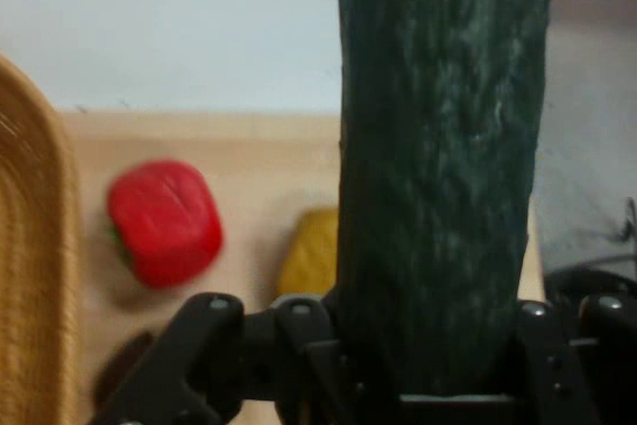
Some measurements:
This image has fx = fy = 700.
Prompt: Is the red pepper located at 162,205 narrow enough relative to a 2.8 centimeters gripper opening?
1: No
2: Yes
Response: 1

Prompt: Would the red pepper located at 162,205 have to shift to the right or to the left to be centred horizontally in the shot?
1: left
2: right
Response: 2

